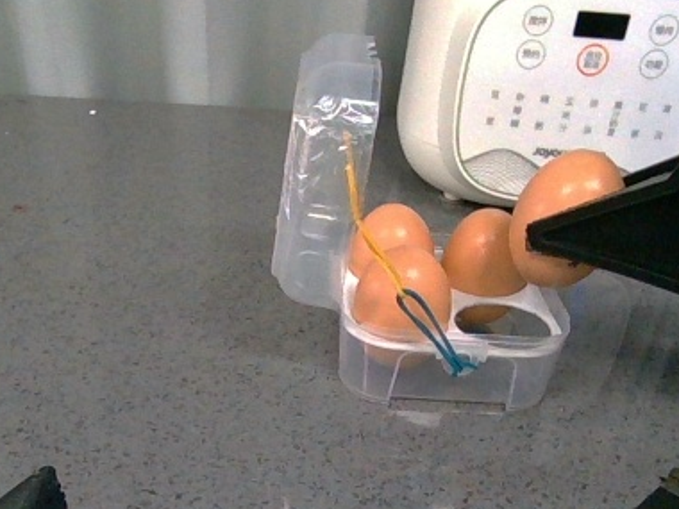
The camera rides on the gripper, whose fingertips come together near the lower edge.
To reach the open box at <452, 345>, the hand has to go right.
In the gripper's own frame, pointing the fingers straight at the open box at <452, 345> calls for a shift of 6 cm to the right and 8 cm down.
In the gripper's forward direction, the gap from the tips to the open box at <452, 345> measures 18 cm.
